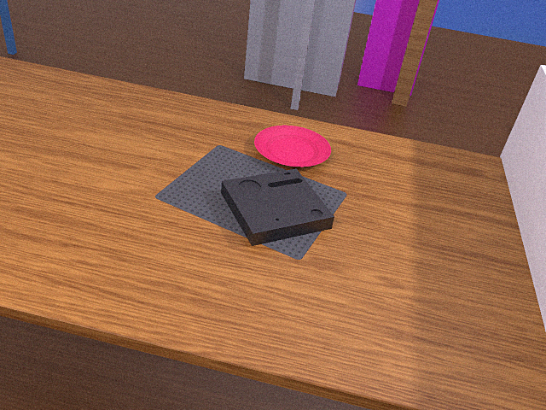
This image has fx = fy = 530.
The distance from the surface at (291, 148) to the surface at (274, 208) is 29 cm.
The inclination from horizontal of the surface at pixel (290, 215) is 0°.
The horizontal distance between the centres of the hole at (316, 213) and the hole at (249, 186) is 16 cm.
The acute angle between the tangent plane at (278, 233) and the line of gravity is 0°.
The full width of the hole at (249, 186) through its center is 5 cm.
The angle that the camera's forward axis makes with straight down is 52°.
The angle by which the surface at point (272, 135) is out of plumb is 69°.
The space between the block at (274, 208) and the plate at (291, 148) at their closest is 3 cm.
